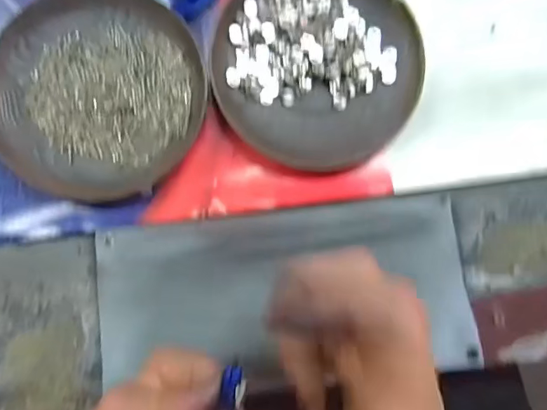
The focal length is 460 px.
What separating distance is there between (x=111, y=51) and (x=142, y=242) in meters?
0.11

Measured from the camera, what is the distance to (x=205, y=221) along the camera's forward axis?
0.819ft

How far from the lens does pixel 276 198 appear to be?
0.26m

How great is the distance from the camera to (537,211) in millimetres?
272

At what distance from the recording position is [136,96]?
0.24 m

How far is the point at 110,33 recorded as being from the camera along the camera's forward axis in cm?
24.7

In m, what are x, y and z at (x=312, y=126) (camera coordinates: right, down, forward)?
(0.021, -0.044, 0.256)

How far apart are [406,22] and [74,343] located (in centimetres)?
25.5

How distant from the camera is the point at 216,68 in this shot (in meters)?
0.24

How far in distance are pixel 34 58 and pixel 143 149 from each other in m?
0.08

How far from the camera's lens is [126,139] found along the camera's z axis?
246mm

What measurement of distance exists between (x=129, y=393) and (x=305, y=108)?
167mm

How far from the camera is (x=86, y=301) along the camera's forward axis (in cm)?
25.1

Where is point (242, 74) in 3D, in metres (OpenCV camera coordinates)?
(-0.018, -0.073, 0.249)

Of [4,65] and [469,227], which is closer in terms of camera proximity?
[4,65]

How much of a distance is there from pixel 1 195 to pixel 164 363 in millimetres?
136

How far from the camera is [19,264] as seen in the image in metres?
0.25

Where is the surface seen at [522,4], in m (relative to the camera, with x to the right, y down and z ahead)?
(0.147, -0.119, 0.271)

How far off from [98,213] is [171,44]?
102mm

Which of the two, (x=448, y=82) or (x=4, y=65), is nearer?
(x=4, y=65)
